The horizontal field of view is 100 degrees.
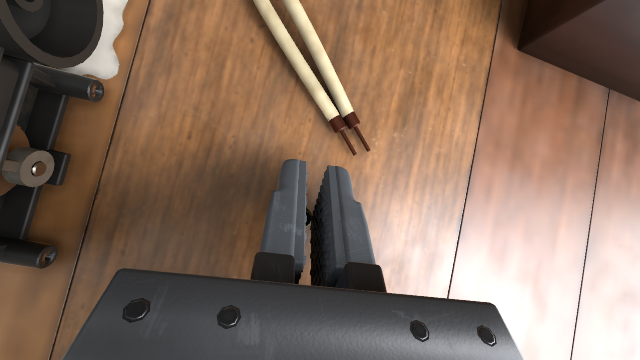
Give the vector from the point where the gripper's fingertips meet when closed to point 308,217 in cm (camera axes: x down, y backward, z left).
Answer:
(1.2, -0.5, 0.1)

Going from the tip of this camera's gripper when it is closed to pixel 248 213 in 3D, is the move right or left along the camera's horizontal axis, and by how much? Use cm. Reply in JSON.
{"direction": "left", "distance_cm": 3.3}

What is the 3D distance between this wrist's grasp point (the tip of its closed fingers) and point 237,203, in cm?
4.1

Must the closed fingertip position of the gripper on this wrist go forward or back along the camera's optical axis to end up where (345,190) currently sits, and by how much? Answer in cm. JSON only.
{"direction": "back", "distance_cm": 2.4}

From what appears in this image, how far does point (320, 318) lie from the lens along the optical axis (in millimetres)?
60

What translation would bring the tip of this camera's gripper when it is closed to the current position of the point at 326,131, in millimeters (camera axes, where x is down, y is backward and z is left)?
(-34, -22, -9)

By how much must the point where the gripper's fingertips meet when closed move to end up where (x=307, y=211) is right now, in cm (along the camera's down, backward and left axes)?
(1.0, -1.2, 0.1)

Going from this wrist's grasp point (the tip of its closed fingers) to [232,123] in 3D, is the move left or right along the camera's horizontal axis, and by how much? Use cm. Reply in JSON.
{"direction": "left", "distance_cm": 4.2}

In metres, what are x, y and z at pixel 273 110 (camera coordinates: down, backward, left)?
(-0.038, -0.149, 0.026)

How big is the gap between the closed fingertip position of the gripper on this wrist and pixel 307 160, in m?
0.026

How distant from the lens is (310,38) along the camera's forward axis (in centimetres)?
13.8

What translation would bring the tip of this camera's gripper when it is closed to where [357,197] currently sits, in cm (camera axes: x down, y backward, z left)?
(0.3, -2.3, -2.7)

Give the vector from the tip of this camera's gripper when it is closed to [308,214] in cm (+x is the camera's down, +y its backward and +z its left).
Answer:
(1.1, -0.5, 0.1)

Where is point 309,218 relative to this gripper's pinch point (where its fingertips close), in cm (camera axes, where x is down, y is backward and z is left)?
(1.3, -0.5, 0.0)

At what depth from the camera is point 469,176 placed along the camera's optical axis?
0.168 meters

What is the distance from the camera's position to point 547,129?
17.7 cm

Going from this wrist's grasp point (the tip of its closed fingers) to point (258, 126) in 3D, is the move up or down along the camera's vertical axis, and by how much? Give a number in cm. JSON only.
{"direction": "up", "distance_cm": 3.6}
